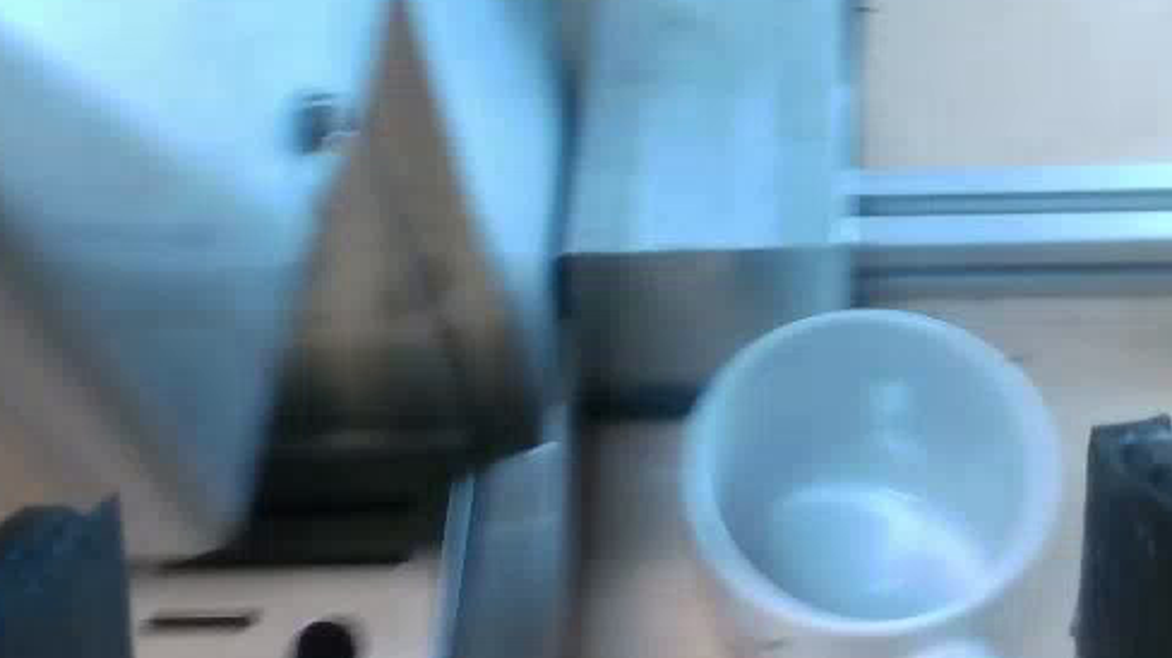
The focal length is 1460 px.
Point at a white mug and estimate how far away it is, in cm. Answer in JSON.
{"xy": [870, 459], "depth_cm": 39.1}
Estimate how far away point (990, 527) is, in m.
0.363
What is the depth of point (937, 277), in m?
0.463
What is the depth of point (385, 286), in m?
0.343
